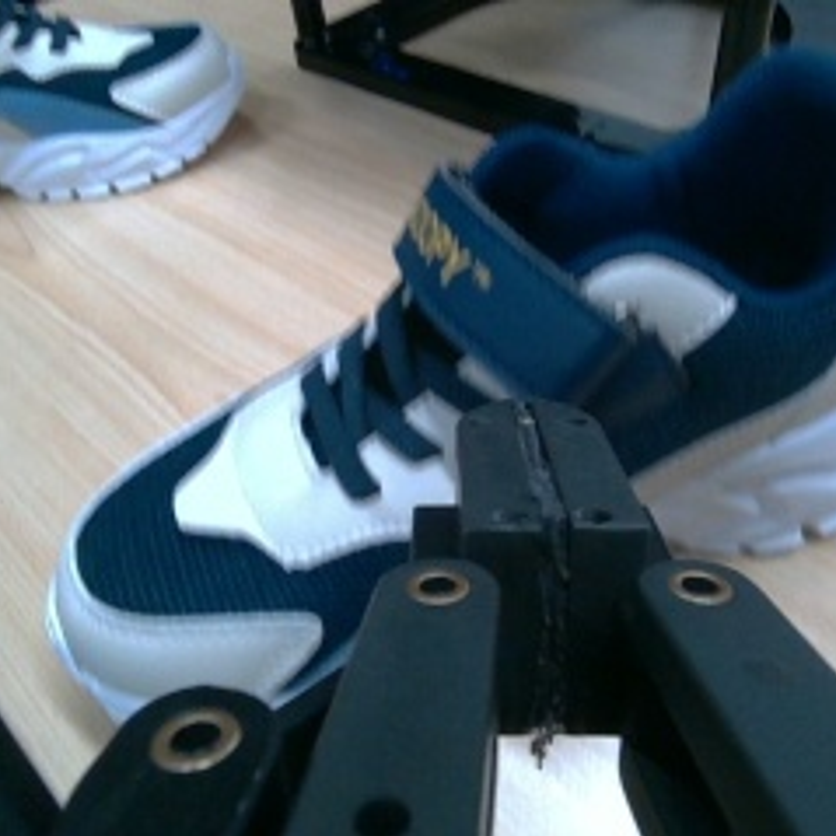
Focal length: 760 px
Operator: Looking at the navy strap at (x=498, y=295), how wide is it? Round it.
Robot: 2 centimeters
